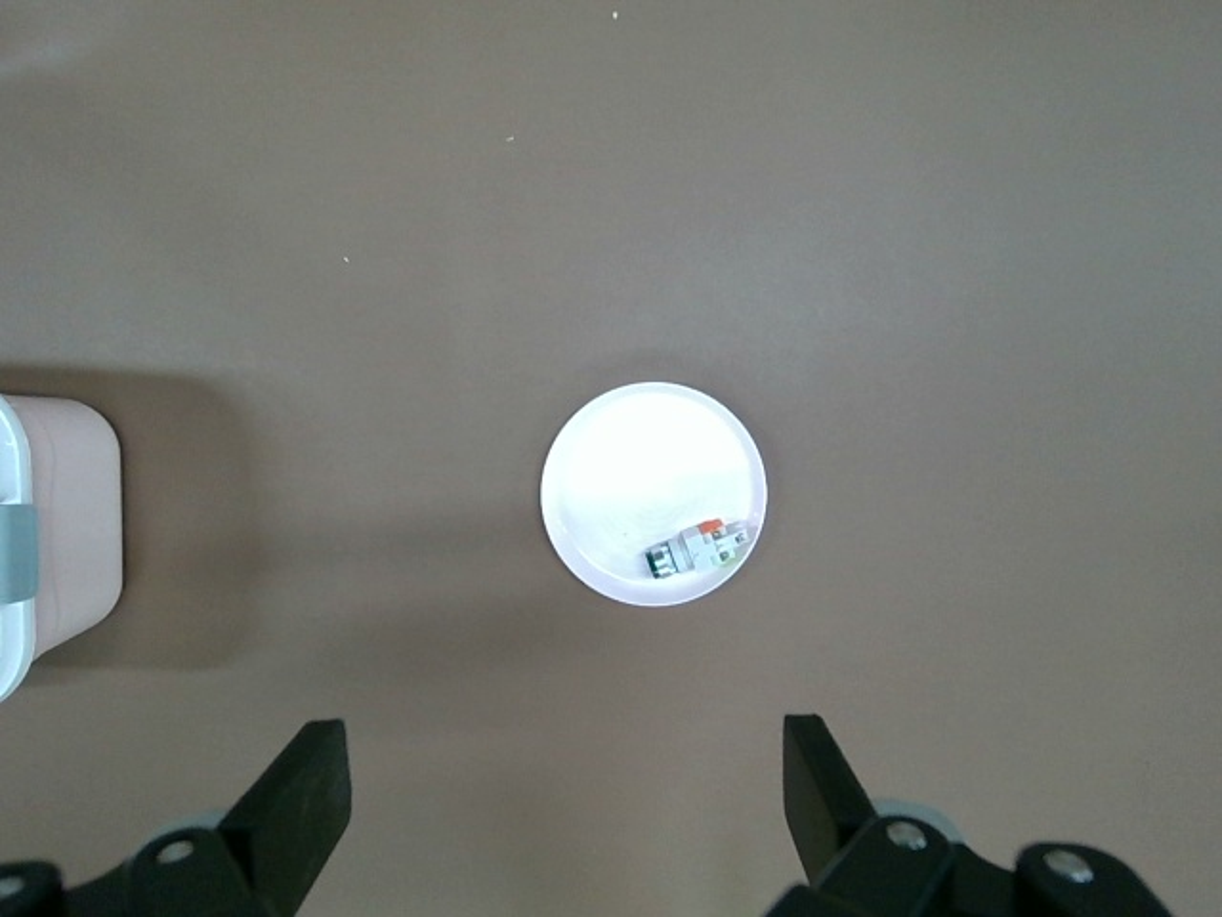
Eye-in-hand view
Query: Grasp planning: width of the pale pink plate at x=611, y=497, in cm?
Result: ~18.6cm
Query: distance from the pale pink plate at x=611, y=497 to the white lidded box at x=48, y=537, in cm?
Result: ~41.5cm
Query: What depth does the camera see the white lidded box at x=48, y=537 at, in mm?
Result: ~523mm
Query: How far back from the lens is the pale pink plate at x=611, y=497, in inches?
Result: ~24.5in
